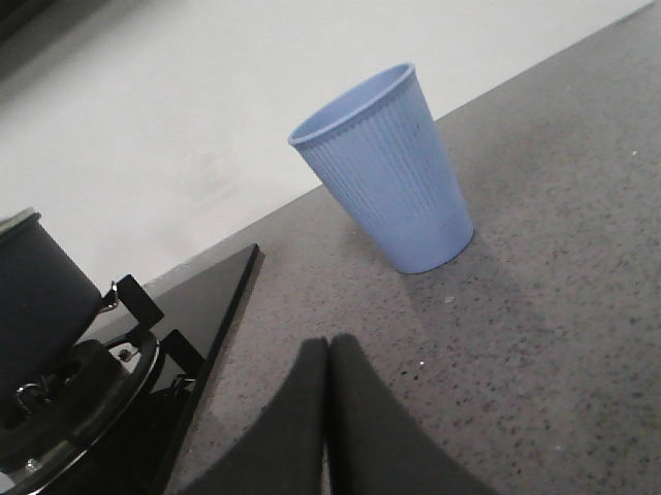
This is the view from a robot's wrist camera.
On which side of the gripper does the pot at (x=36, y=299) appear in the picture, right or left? left
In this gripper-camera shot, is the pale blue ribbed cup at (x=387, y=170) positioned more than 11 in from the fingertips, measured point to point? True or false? false
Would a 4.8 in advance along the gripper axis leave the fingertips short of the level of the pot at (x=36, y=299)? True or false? true
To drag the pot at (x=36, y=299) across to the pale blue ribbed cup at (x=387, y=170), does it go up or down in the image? up
